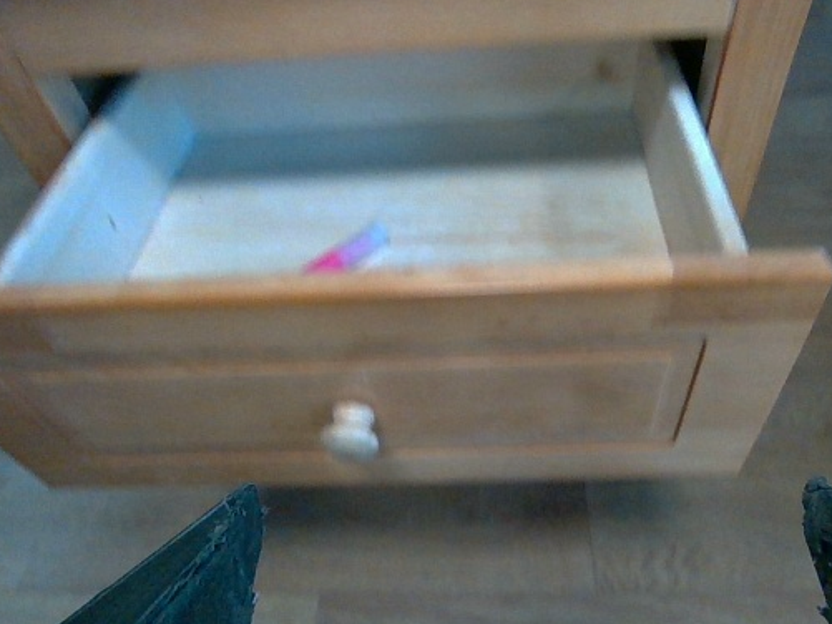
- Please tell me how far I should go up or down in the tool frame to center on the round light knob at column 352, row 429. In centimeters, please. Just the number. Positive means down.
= 11.3
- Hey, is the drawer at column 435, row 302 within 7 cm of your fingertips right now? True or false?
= false
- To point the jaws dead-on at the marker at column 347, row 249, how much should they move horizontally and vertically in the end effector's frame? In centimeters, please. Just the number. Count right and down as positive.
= [-8.1, 7.4]
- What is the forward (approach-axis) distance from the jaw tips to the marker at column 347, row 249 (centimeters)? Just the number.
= 29.7
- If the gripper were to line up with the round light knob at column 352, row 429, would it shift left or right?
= left
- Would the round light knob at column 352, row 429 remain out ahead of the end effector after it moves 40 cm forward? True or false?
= false
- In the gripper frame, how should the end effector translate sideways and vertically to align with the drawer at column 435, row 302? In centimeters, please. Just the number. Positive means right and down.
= [-2.1, 4.0]
